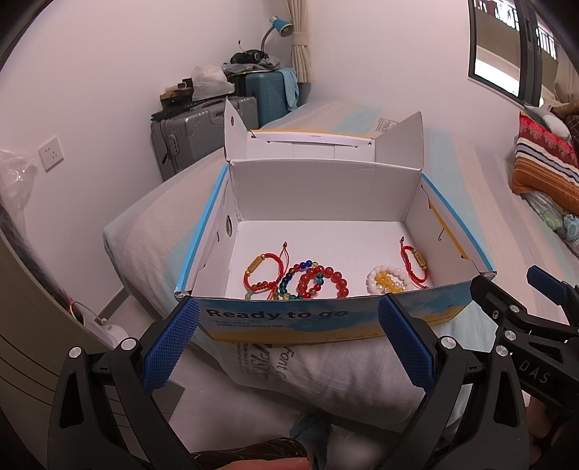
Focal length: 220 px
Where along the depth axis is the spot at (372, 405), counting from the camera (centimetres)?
Roughly 22.0 centimeters from the viewpoint.

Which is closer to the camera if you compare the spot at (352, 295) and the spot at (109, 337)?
It looks like the spot at (352, 295) is nearer.

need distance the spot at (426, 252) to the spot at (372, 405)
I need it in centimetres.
25.8 centimeters or so.

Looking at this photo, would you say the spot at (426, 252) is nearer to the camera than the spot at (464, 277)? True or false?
False.

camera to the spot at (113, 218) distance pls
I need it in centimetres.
Roughly 72.4 centimeters from the viewpoint.

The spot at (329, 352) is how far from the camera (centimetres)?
Approximately 24.5 centimeters.

